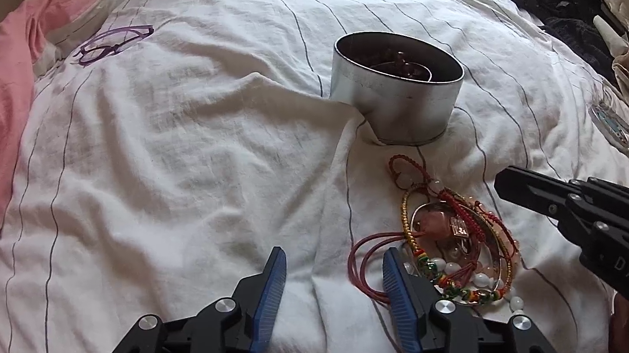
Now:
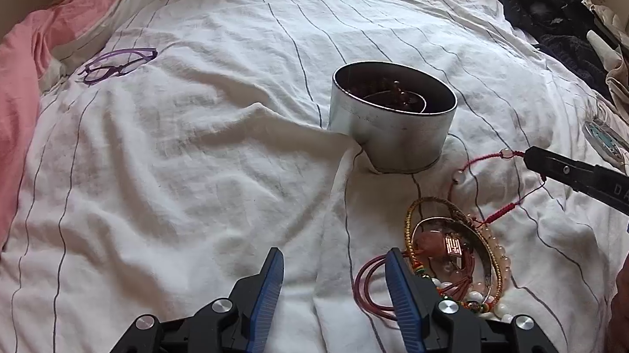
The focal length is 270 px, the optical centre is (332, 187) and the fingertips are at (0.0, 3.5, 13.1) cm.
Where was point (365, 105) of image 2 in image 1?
[368, 72]
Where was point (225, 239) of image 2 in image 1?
[221, 217]
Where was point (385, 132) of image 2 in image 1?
[389, 101]
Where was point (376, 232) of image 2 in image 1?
[379, 206]
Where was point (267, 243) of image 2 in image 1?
[264, 223]
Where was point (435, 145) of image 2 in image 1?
[442, 116]
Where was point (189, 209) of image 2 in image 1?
[181, 183]
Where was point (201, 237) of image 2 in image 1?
[194, 213]
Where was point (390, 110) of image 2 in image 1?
[395, 77]
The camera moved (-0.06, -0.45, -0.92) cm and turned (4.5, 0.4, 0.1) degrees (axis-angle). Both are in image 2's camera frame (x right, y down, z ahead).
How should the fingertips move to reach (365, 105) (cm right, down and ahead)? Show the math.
Match in image 1: (368, 72)
Lens distortion: small
Corrected for the turn = (368, 72) rotated by (-4.5, -0.4, -0.1) degrees = (365, 96)
Shift in y = 96 - 105 = -9 px, too small to triangulate
Depth ~ 16.1 cm
Right of the camera ~ 2.1 cm
Down from the camera ~ -5.1 cm
Offset = (right, down, depth) - fingertips = (2.1, -5.1, 16.1) - (0.0, 3.5, 13.1) = (2.1, -8.6, 3.0) cm
Would the fingertips close on that exact spot? no
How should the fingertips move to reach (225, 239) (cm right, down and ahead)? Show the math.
Match in image 1: (221, 217)
Lens distortion: small
Corrected for the turn = (221, 217) rotated by (-4.5, -0.4, -0.1) degrees = (218, 239)
Shift in x = 218 - 225 = -7 px, too small to triangulate
Depth ~ 13.5 cm
Right of the camera ~ -5.7 cm
Down from the camera ~ 2.8 cm
Offset = (right, down, depth) - fingertips = (-5.7, 2.8, 13.5) - (0.0, 3.5, 13.1) = (-5.7, -0.7, 0.4) cm
Would the fingertips close on that exact spot? no
